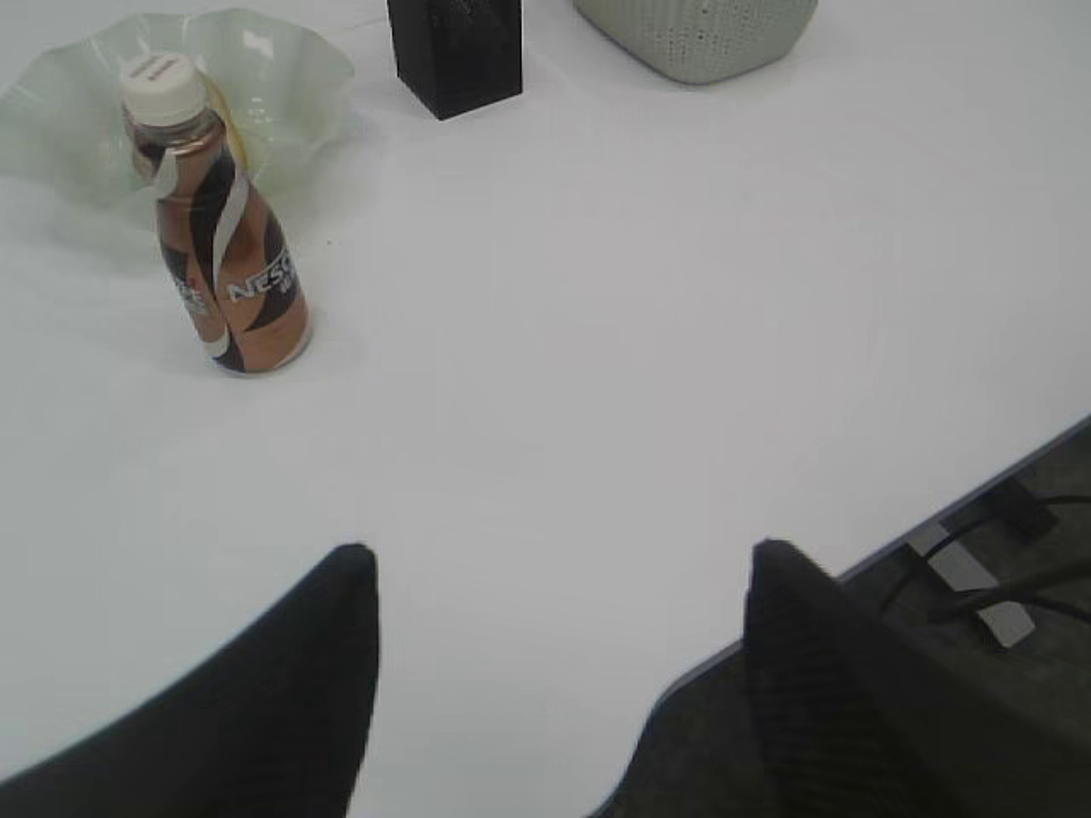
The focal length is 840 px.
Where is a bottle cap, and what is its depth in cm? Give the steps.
Pixel: (164, 94)
Edge pixels: (164, 53), (164, 125)
Apparent size = 125 - 53 = 72 px
Actual size ≈ 3.1 cm
Depth = focal length · actual size / apparent size = 840 · 3.1 / 72 = 36.2 cm
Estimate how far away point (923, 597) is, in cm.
114.1
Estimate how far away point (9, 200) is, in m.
0.554
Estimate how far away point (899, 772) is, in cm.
7.2
